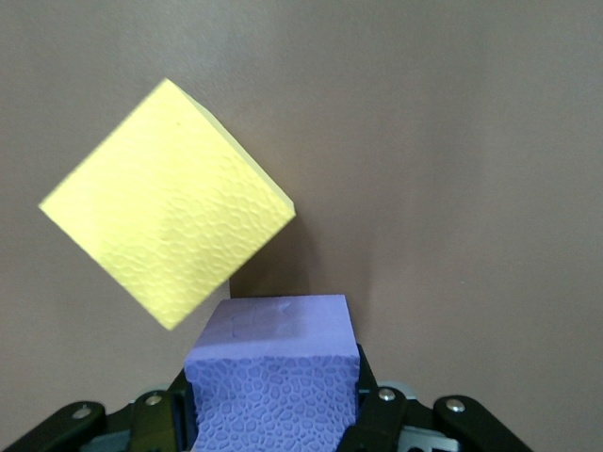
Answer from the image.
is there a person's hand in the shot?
no, there isn't
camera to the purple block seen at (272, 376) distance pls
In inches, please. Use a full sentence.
In this image, the depth of the purple block seen at (272, 376) is roughly 4.8 in.
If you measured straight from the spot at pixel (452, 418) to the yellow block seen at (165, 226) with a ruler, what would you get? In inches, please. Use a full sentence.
The actual distance between the spot at pixel (452, 418) and the yellow block seen at (165, 226) is close to 4.1 in.
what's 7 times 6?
it's 42
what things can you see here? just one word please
blocks
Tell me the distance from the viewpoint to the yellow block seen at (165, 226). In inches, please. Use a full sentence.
The yellow block seen at (165, 226) sits 4.8 in from the camera.
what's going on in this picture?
a black gripper is around a purple textured block, with a yellow block resting on a plain grey-brown surface nearby.
